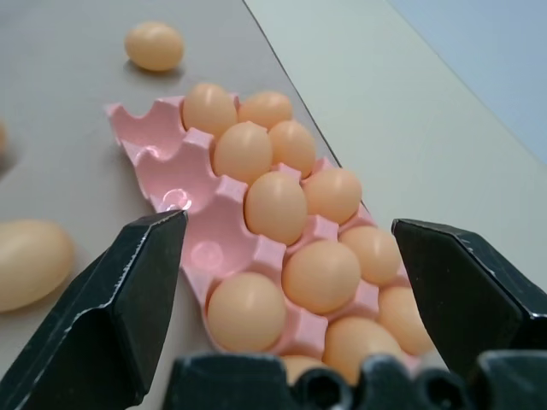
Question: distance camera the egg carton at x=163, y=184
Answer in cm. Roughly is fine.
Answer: 21 centimetres

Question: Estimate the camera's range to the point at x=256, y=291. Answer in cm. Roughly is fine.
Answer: 16 centimetres

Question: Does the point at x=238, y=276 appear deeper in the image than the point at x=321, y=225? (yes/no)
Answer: no

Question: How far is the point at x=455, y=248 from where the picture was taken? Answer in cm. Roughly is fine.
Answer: 7 centimetres

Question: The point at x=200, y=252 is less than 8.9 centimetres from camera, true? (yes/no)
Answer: no

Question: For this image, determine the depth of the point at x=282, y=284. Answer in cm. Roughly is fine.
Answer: 19 centimetres

